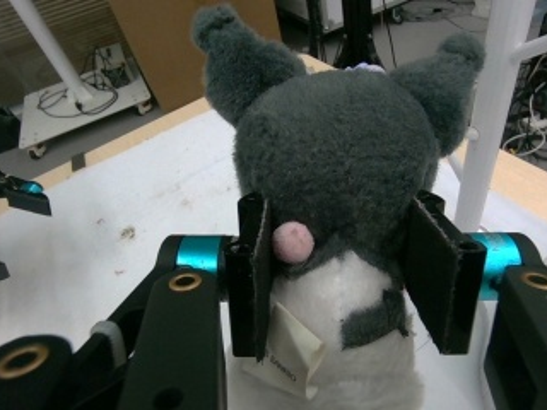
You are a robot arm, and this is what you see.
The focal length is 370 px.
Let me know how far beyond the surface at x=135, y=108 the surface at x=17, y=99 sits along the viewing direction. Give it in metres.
0.31 metres
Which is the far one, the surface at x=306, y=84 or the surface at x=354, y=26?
the surface at x=354, y=26
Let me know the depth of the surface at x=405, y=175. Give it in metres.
0.08 metres
